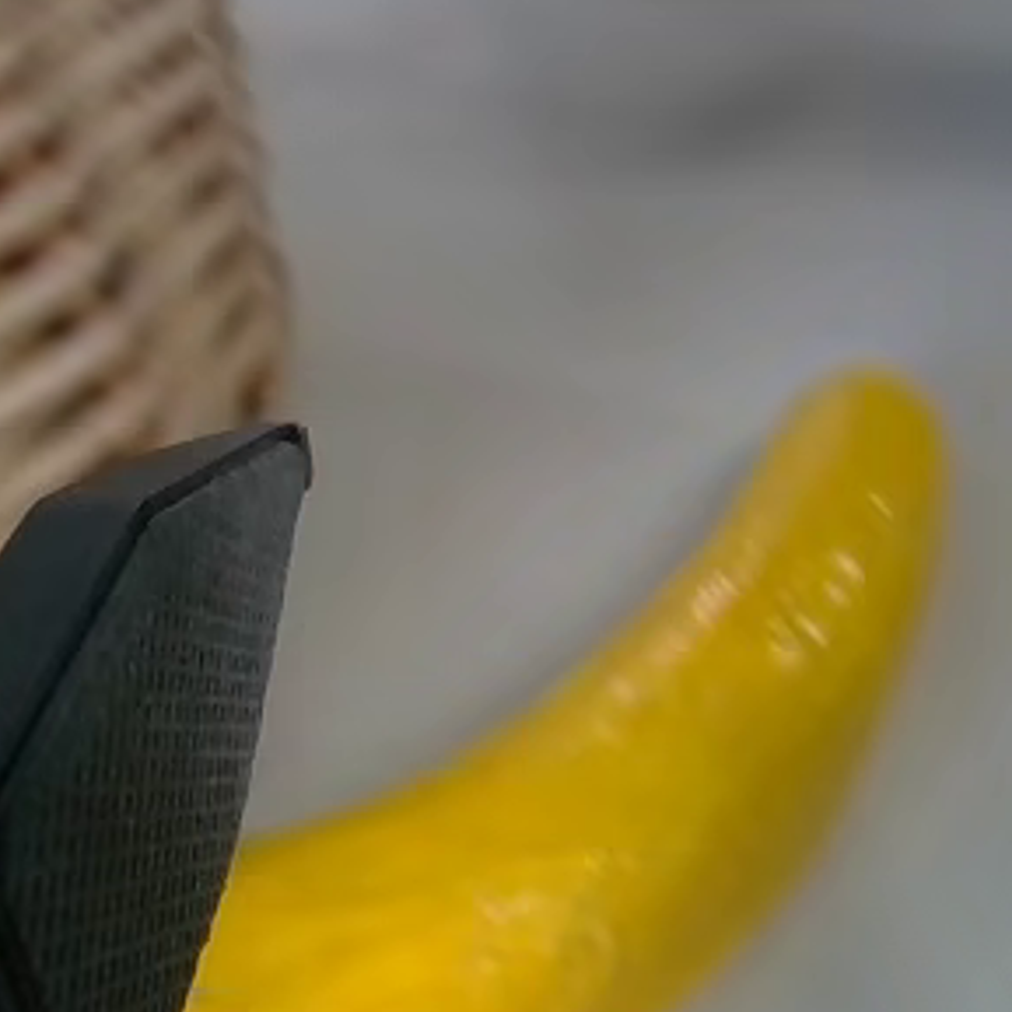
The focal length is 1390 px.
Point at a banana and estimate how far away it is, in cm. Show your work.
Location: (607, 793)
Edges: (495, 733), (695, 986)
Span in pixels = √((695 - 495)² + (986 - 733)²) = 323 px
Actual span ≈ 3.4 cm
Distance = focal length × actual span / span in pixels = 1390 × 3.4 / 323 = 14.6 cm
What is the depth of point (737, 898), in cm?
14.8
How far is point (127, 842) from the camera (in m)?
0.070
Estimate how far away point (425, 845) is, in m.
0.136
